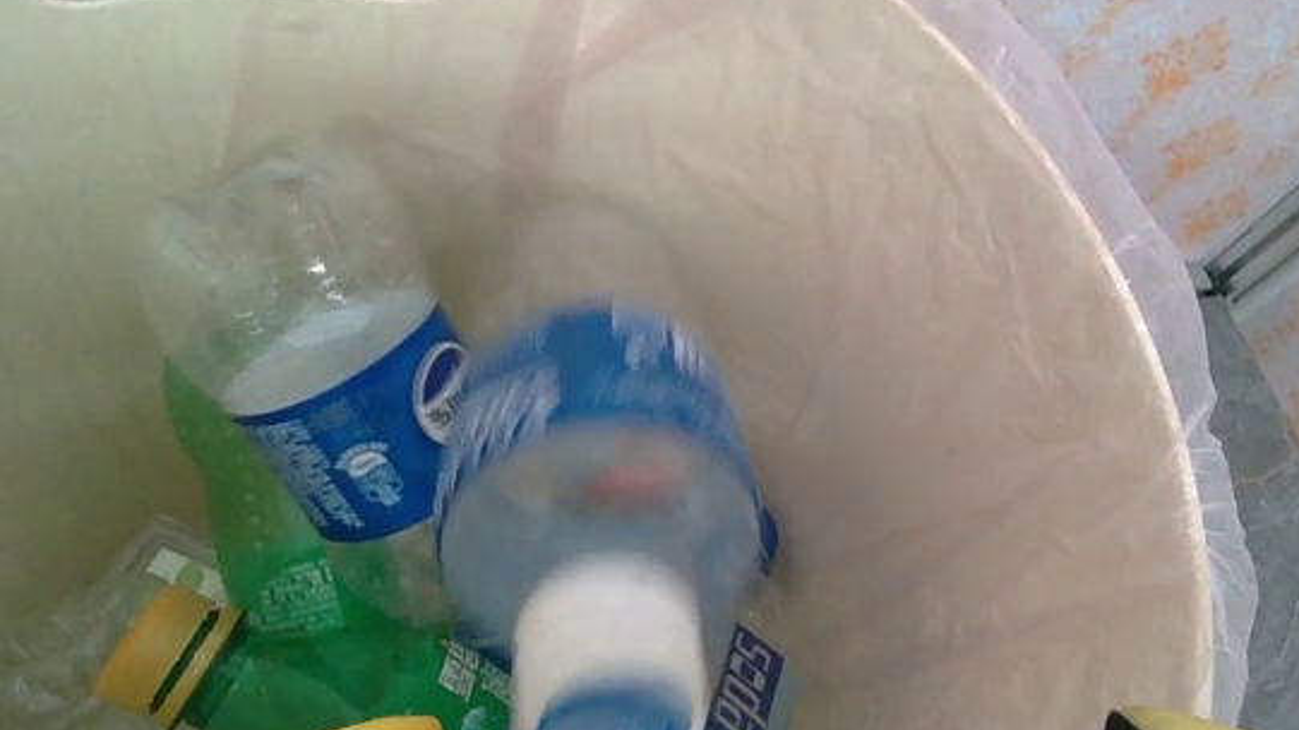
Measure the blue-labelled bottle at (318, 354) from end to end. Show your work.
Real size ≈ 12.8 cm
Opposite edges: (236, 177), (442, 618)
Size in the image = √((442 − 236)² + (618 − 177)²) = 487 px
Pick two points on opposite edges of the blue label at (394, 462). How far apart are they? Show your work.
Real size ≈ 3.9 cm
Opposite edges: (349, 381), (425, 517)
Size in the image = √((425 − 349)² + (517 − 381)²) = 156 px
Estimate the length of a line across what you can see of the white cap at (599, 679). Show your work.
Real size ≈ 3.5 cm
Opposite edges: (515, 679), (707, 679)
Size in the image = 707 − 515 = 192 px
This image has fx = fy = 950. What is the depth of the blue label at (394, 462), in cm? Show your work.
Distance = focal length × real size ÷ size in the image = 950 × 3.9 ÷ 156 = 23.8 cm
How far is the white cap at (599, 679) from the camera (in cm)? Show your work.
Distance = focal length × real size ÷ size in the image = 950 × 3.5 ÷ 192 = 17.3 cm
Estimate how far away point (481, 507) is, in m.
0.191
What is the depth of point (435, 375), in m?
0.231
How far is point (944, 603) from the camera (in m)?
0.217
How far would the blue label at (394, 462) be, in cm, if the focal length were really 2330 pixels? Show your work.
Distance = focal length × real size ÷ size in the image = 2330 × 3.9 ÷ 156 = 58.2 cm
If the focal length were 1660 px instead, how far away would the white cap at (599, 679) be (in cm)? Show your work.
Distance = focal length × real size ÷ size in the image = 1660 × 3.5 ÷ 192 = 30.3 cm
